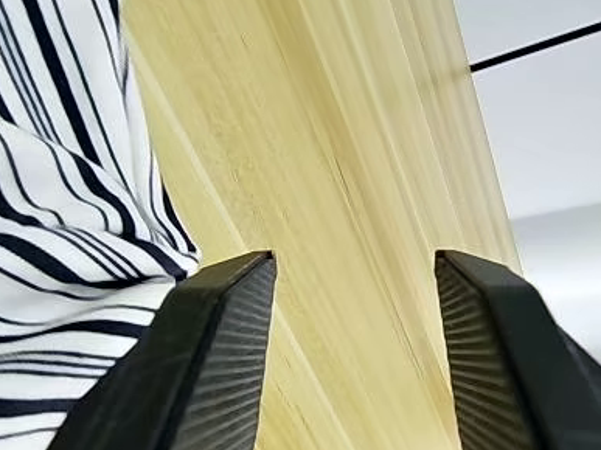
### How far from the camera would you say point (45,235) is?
0.108 m

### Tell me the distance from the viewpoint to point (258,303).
0.097 m

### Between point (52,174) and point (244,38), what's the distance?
0.126 m

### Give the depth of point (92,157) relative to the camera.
0.134 m

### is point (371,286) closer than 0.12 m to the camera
no

